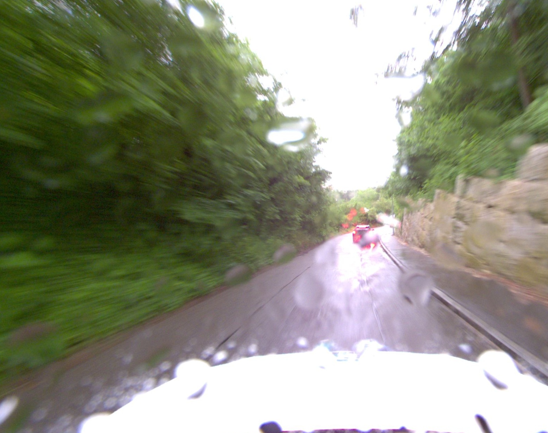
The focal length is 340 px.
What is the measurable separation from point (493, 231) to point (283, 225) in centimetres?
1129

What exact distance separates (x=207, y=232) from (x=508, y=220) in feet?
22.9

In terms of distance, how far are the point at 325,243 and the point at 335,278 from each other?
58.6 ft

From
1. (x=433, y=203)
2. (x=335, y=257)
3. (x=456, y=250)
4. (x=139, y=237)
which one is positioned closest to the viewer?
(x=139, y=237)

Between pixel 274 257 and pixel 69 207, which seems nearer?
pixel 69 207

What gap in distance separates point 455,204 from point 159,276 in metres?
8.72

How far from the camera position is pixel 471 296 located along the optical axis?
5619 mm

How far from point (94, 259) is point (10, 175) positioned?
1815mm

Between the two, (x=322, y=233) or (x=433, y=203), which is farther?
(x=322, y=233)

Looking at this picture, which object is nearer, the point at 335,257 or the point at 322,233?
the point at 335,257

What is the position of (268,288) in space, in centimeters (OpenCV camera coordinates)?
(-5, 172, 835)

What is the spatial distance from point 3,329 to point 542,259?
7.69 metres

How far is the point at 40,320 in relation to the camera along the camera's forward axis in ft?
14.8

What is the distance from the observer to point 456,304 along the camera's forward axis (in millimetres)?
5335

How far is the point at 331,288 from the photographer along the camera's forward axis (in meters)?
8.10

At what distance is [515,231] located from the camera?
6.33 metres

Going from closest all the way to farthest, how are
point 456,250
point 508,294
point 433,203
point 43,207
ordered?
point 508,294 < point 43,207 < point 456,250 < point 433,203

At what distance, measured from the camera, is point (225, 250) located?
1030 centimetres

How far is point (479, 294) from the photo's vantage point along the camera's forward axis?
5.59 meters

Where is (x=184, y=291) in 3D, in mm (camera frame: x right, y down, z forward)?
(-1627, 1441, 7038)

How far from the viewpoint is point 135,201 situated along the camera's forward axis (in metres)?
8.97

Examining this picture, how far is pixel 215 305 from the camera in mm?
6732

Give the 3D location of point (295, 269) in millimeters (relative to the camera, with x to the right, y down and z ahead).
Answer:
(818, 1779, 11495)
